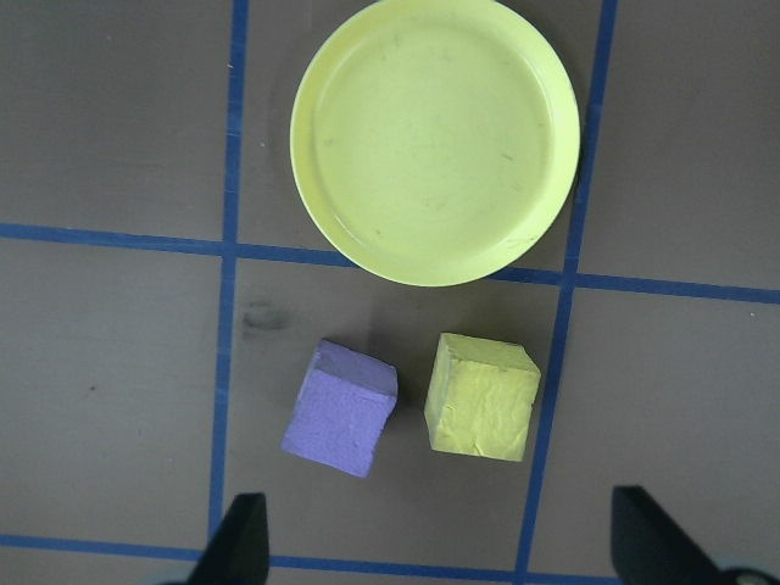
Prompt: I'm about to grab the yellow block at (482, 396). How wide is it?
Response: 7.4 cm.

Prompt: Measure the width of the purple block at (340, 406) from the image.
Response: 5.6 cm.

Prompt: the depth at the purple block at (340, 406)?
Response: 34.7 cm.

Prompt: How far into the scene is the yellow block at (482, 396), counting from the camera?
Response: 35.1 cm.

